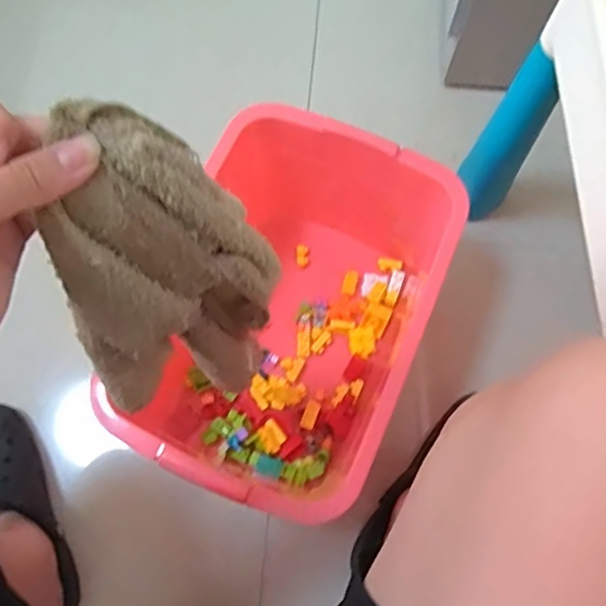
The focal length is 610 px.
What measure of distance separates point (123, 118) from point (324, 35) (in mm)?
786

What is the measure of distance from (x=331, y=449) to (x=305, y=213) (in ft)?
0.991

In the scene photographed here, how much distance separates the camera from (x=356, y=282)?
821mm

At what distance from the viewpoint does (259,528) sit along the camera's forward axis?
75.3cm

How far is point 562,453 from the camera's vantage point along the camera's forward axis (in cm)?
29.5

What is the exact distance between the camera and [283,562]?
2.406 ft

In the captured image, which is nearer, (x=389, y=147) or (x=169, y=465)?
(x=169, y=465)

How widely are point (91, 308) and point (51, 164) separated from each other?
0.081 meters

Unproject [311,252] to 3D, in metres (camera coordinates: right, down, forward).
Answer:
(0.011, -0.068, 0.832)

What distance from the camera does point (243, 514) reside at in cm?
76.2

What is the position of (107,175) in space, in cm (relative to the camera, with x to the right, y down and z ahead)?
(-8.3, -5.4, 25.9)

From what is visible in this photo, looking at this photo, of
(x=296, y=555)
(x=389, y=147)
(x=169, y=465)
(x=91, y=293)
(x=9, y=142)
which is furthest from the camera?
(x=296, y=555)

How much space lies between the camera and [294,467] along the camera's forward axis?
0.740m

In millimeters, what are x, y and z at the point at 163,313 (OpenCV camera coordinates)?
(-73, 5, 320)

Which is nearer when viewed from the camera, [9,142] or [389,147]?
[9,142]

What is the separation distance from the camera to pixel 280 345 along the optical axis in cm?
86.0

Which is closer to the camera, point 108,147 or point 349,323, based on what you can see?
point 108,147

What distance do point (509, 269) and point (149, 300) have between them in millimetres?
679

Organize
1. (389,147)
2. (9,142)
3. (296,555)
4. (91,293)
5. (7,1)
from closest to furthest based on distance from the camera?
(9,142)
(91,293)
(389,147)
(296,555)
(7,1)

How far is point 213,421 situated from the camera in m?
0.766

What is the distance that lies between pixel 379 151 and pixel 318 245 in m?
0.196

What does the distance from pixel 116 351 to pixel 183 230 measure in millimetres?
88

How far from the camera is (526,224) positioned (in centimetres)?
84.8
